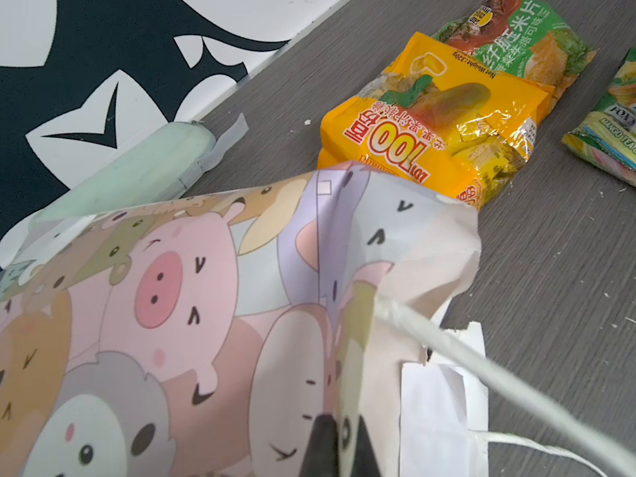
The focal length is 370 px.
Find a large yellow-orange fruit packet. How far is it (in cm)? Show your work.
Location: (438, 123)
Opposite edges: (356, 95), (526, 160)
Span in the image = sqrt((526 - 356)^2 + (160 - 95)^2) = 182 px
Actual span ≈ 14.8 cm
Distance = focal length * actual span / span in the image = 370 * 14.8 / 182 = 30.1 cm
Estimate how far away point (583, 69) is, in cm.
37.3
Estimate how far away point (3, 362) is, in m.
0.183
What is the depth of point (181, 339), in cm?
13.9
